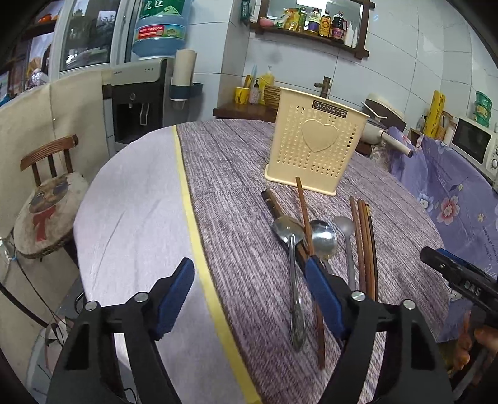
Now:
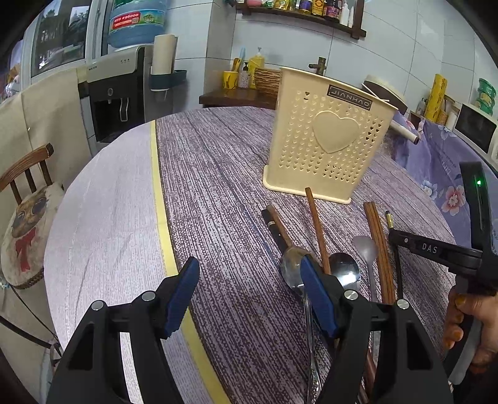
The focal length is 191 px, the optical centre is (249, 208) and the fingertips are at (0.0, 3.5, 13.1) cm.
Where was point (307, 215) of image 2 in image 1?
[297, 199]
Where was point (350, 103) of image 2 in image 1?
[330, 113]
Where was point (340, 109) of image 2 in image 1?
[322, 118]
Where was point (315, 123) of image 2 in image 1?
[303, 129]
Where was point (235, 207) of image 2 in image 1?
[241, 189]
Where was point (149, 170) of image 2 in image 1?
[174, 160]
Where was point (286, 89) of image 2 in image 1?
[282, 103]
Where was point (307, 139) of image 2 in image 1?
[298, 140]
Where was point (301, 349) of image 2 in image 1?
[287, 285]
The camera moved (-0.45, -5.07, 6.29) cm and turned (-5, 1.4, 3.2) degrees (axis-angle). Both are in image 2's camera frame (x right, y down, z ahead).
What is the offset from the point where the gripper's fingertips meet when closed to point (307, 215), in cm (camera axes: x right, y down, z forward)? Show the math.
In image 1: (297, 199)
Lens distortion: small
Without the rotation = (297, 199) rotated by (5, -1.4, -3.2) degrees = (291, 180)
Shift in y = 180 - 215 = -35 px
Pixels from centre = 180 - 208 = -28 px
Depth = (focal length · move down - pixels from centre · move ahead) / shift = (191 · (-5.07) - (-28) · 6.29) / (-35) = (-968.37 - (-176.12)) / (-35) = -792.25 / (-35) = 22.6 cm
Right of the camera = (x - centre x) · depth / focal length = (307 - 249) · 22.6 / 191 = 6.9 cm
Down from the camera = (y - centre y) · depth / focal length = (215 - 208) · 22.6 / 191 = 0.8 cm
Offset = (right, down, depth) - fingertips = (6.9, 0.8, 22.6) - (0.0, 3.5, 13.1) = (6.9, -2.7, 9.5) cm
Between the fingers? no
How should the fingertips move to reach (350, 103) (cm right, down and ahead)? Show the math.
In image 1: (330, 113)
Lens distortion: too large to triangulate
Depth by eye ≈ 15.6 cm
Right of the camera ≈ 10.5 cm
Down from the camera ≈ -10.9 cm
Offset = (right, down, depth) - fingertips = (10.5, -10.9, 15.6) - (0.0, 3.5, 13.1) = (10.5, -14.4, 2.5) cm
Between the fingers? no
